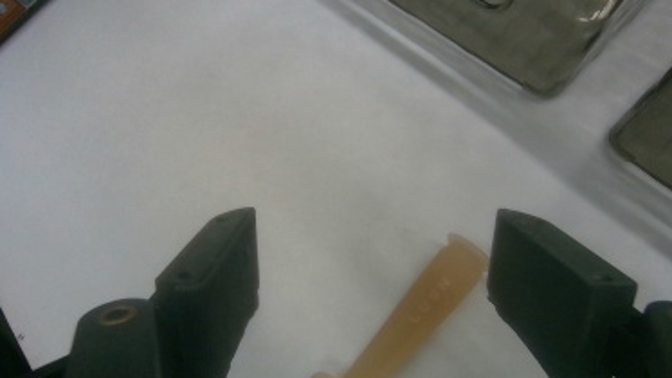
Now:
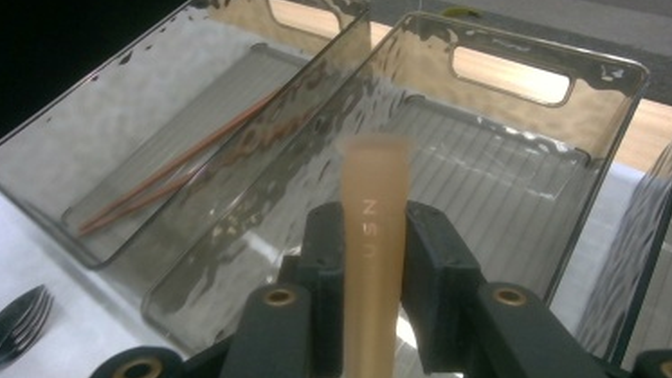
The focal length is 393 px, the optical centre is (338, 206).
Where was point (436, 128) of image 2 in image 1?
out of view
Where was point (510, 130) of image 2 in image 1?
out of view
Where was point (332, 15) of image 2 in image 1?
out of view
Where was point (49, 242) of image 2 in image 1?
out of view
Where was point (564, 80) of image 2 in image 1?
out of view
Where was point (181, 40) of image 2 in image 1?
out of view
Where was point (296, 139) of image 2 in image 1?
out of view
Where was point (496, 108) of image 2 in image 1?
out of view
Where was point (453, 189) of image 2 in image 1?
out of view
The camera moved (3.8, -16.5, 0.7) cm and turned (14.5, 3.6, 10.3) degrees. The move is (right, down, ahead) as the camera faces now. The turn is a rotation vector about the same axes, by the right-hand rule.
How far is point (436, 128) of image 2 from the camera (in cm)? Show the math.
Same point in image 1: out of view, so can't triangulate
Depth by eye ≈ 31.3 cm
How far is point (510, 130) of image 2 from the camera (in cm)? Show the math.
Same point in image 1: out of view, so can't triangulate
Depth by eye ≈ 30.0 cm
